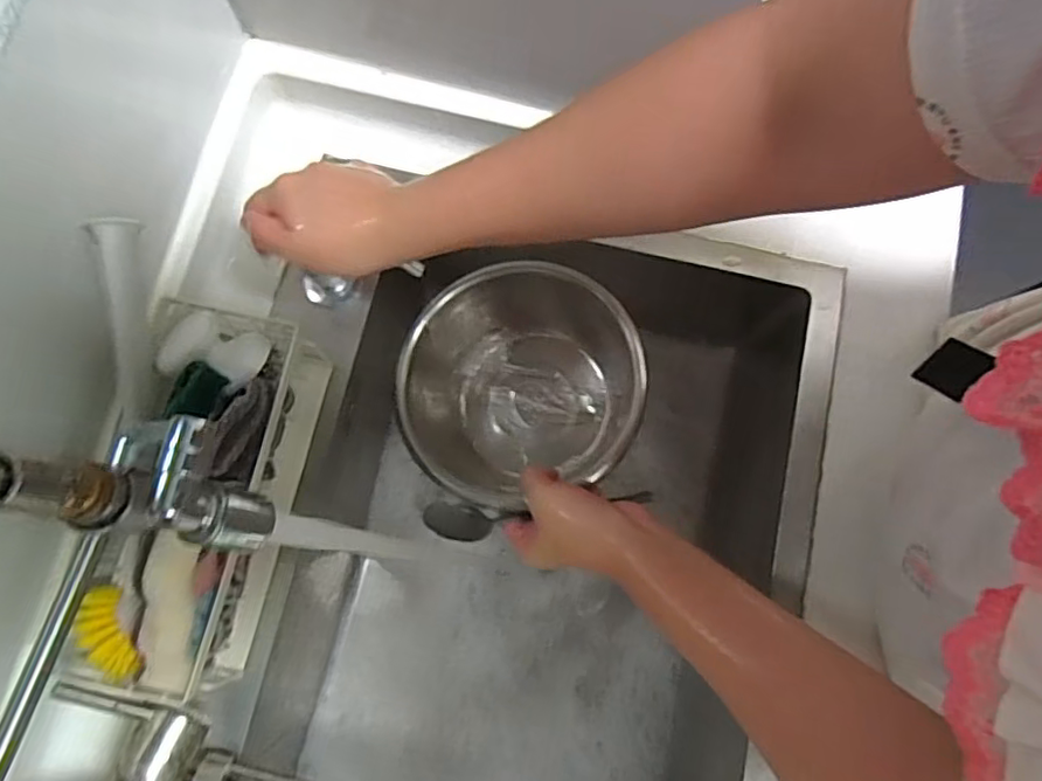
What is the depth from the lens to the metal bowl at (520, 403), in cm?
56.1
